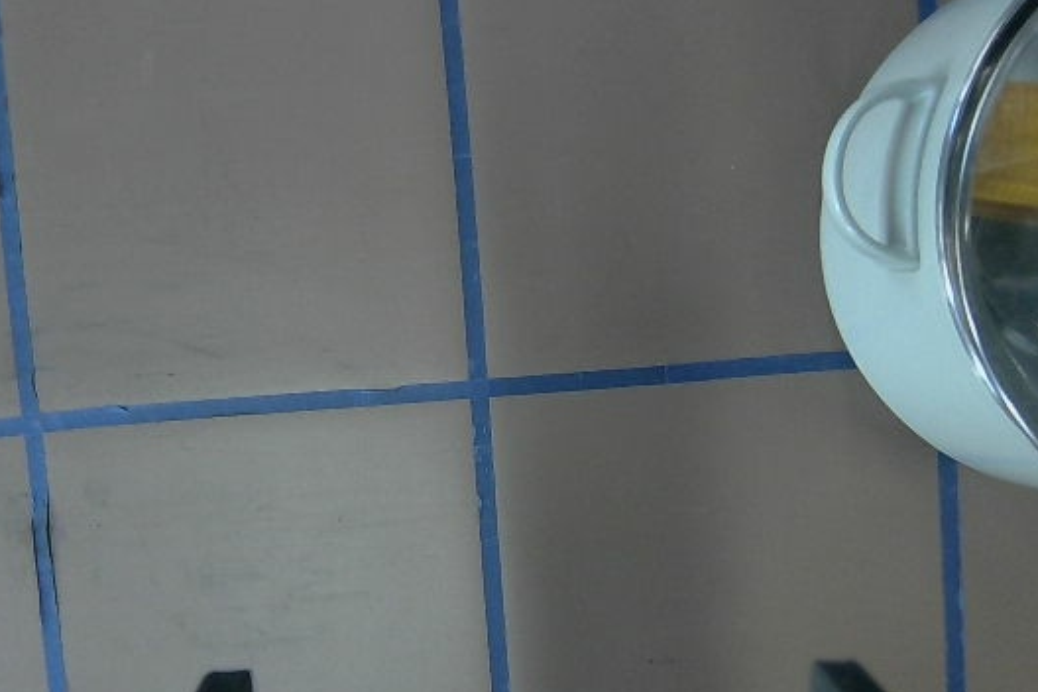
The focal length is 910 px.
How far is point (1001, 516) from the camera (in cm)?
47.1
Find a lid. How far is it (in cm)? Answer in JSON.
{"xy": [1009, 230], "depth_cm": 40.6}
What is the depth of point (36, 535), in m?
0.49
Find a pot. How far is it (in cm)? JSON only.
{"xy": [948, 221], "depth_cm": 33.2}
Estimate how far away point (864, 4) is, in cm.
45.9
